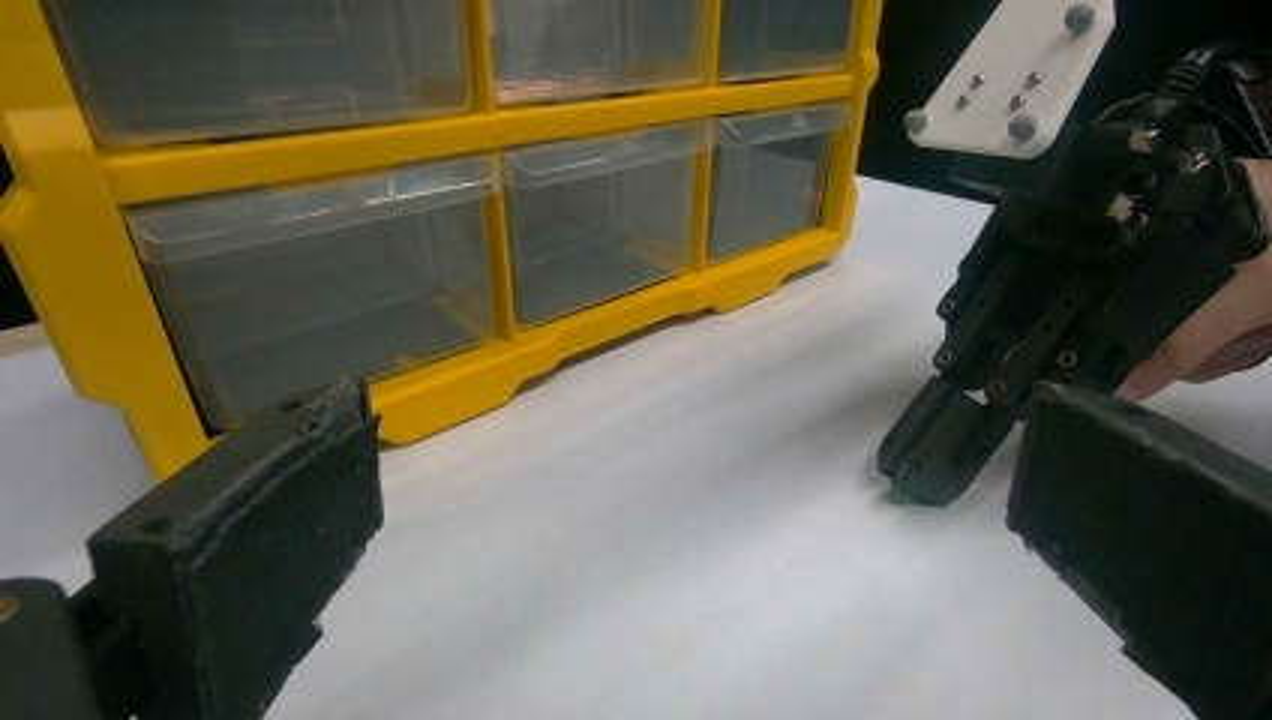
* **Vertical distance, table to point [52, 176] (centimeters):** 12.2
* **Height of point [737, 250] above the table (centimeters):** 2.9
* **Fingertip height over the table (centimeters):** 10.3
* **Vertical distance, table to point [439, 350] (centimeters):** 2.9
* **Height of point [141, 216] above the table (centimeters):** 10.7
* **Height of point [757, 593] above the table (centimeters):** 0.0
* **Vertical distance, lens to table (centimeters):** 16.7
